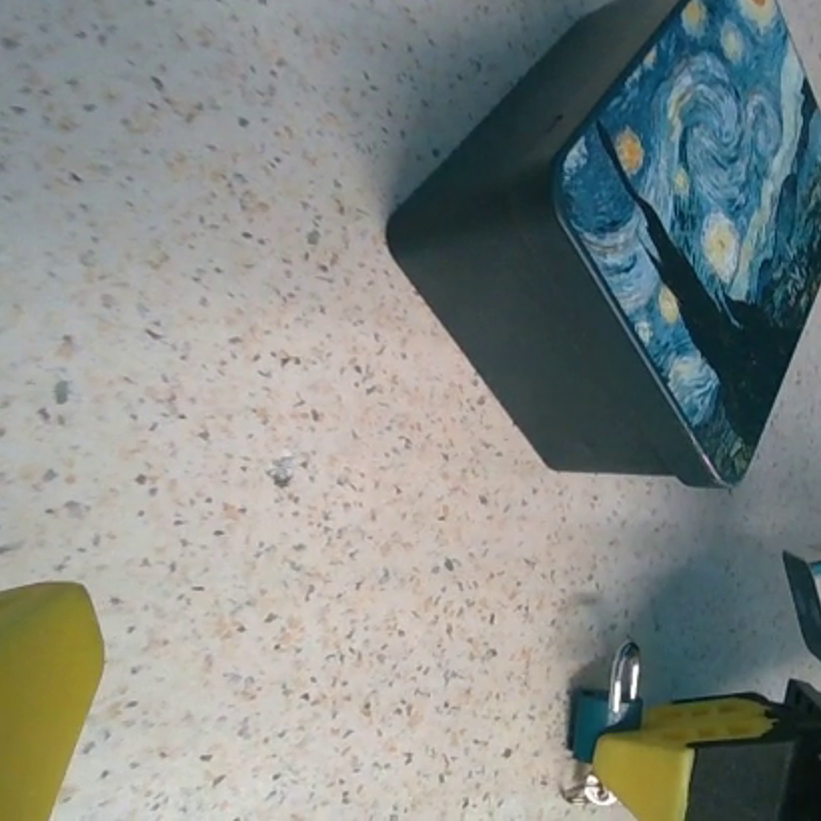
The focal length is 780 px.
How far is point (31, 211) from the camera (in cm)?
18.7
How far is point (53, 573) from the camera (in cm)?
18.4
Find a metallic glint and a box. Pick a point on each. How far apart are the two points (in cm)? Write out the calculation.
Metallic glint: pixel (585, 789), depth ~ 30.1 cm
Box: pixel (629, 261), depth ~ 22.4 cm
Difference in the image plane ~ 19.8 cm
Depth difference = 30.1 - 22.4 = 7.7 cm
Straight-line distance = sqrt(difference in the image plane**2 + depth difference**2) = sqrt(19.8**2 + 7.7**2) = 21.2 cm
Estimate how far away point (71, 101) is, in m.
0.196
